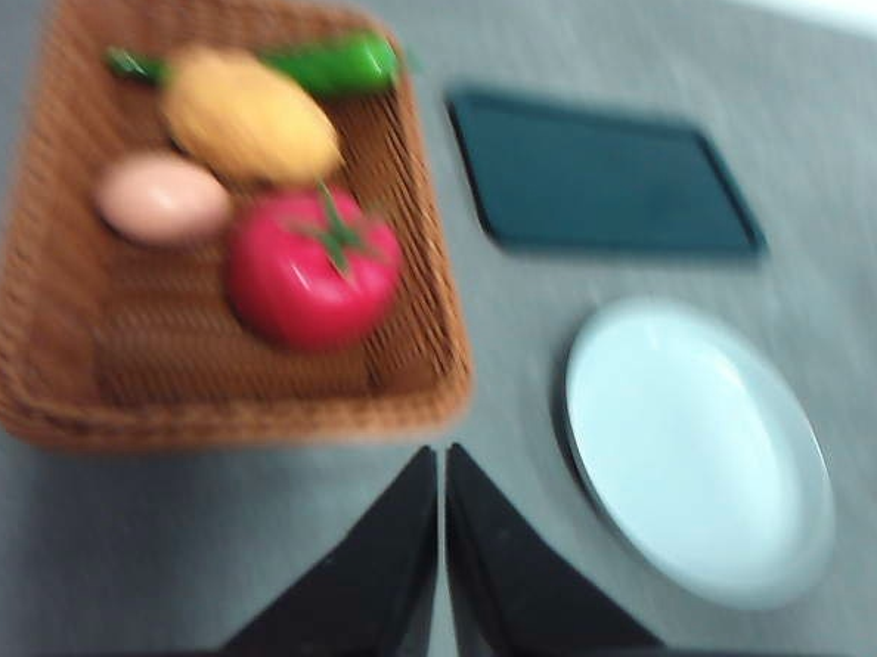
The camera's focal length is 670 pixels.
Query: Lining up with the orange fruit @ <251, 114> — what's the left/right and up/down move for the gripper, in meters?
Result: left: 0.099 and up: 0.041
Query: how far ahead along the gripper direction is the green pepper @ <331, 65>
Report lengths in meters.
Result: 0.316
Query: I'm aiming for the basket @ <47, 377>: left or right from here?
Result: left
